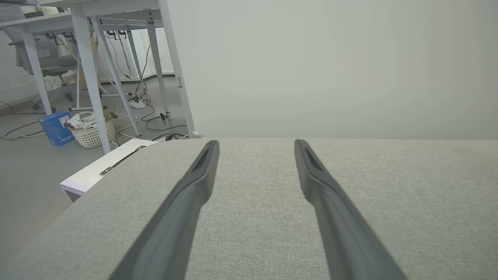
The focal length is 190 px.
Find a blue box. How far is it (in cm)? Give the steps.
Location: (56, 128)
Edge pixels: (52, 113), (66, 144)
Apparent span = √((66 − 52)² + (144 − 113)²) = 34 px
Real span ≈ 23.1 cm
Distance from the camera = focal length × real span ÷ apparent span = 190 × 23.1 ÷ 34 = 129.1 cm
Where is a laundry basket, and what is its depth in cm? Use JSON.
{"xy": [92, 130], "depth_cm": 119.1}
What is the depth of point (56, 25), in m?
0.94
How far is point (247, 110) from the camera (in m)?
0.67
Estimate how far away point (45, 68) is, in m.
1.77
